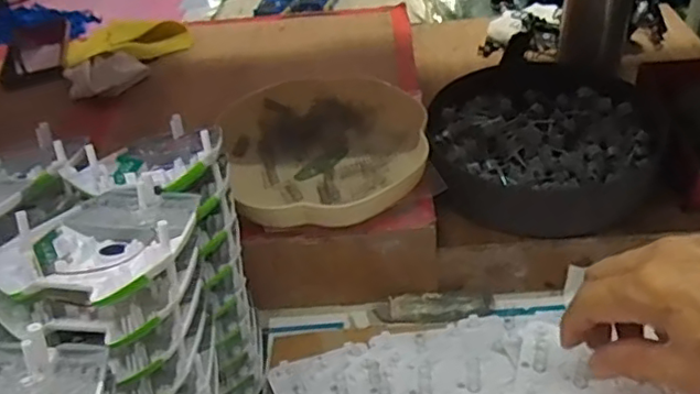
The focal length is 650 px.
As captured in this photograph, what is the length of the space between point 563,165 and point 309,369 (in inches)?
11.30

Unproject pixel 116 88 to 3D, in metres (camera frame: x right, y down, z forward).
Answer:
(-0.271, -0.126, 0.759)

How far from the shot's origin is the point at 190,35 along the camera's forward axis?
0.847 m

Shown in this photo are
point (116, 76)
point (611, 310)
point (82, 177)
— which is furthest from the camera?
point (116, 76)

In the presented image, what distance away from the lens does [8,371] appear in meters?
0.317

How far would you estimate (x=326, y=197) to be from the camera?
566 mm

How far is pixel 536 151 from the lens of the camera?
60.6 cm

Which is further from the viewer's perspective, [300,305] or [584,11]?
[584,11]

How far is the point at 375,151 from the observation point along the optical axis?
2.015 feet

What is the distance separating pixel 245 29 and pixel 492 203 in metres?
0.449

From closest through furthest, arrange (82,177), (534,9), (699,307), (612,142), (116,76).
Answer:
(699,307)
(82,177)
(612,142)
(116,76)
(534,9)

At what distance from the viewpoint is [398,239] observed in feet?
1.810

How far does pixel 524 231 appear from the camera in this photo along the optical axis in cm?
55.8

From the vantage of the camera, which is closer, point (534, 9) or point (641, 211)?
point (641, 211)

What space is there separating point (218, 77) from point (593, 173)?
1.416 feet

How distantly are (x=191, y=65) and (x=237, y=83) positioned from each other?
69 millimetres

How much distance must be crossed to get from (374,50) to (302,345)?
14.78 inches

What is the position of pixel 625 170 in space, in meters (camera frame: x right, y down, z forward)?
(0.244, -0.024, 0.577)

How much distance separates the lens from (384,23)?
2.731 feet

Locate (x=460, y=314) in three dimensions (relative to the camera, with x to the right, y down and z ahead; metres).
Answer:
(0.096, 0.102, 0.569)

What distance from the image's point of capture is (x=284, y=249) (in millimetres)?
556

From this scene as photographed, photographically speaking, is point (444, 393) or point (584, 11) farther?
point (584, 11)

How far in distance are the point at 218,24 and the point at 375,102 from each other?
326mm
